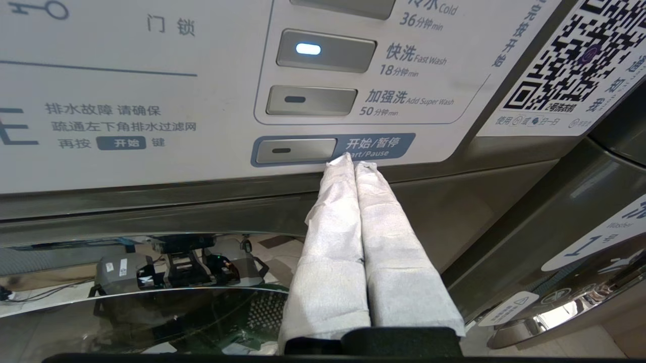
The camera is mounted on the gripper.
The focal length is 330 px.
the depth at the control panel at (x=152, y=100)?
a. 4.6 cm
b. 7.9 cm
b. 7.9 cm
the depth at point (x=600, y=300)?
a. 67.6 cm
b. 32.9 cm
a. 67.6 cm
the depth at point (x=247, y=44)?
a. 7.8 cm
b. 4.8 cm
a. 7.8 cm
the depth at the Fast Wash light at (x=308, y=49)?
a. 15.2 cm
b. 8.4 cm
b. 8.4 cm
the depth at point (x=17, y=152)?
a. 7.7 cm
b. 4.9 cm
a. 7.7 cm
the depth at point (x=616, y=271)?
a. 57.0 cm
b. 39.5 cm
a. 57.0 cm
